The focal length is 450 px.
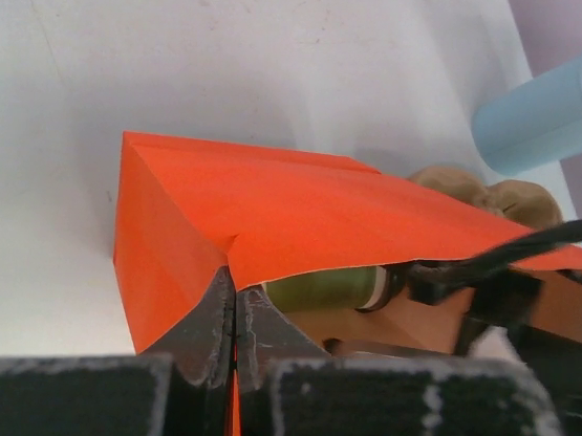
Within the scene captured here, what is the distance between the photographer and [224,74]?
46.2 centimetres

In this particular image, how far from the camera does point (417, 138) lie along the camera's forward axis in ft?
1.873

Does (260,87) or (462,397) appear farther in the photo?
(260,87)

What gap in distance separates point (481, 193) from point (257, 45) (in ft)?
0.933

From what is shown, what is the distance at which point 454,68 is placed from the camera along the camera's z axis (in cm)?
63.2

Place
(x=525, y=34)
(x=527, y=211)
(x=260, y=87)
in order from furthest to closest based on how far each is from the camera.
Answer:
1. (x=525, y=34)
2. (x=527, y=211)
3. (x=260, y=87)

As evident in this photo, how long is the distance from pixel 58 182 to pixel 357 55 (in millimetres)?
375

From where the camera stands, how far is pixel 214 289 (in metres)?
0.119

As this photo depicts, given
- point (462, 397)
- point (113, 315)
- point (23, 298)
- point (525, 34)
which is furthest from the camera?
point (525, 34)

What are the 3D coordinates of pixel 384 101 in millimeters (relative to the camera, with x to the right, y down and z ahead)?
(110, -141, 559)

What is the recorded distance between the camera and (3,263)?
1.080 feet

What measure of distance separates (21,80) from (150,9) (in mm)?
147

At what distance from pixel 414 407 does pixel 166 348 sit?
59 millimetres

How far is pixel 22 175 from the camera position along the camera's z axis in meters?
0.349

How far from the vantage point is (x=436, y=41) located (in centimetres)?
62.9

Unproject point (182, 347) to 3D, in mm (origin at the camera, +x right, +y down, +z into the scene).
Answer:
(-20, 24, 81)

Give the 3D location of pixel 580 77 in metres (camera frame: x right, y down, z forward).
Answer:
(0.301, -0.148, 0.508)

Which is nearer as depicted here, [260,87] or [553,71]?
[260,87]

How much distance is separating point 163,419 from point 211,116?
0.433 m

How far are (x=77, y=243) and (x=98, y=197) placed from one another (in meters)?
0.044

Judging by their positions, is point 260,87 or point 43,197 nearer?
point 43,197

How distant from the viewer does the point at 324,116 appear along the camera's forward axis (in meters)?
0.510

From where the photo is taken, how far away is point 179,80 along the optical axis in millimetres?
437
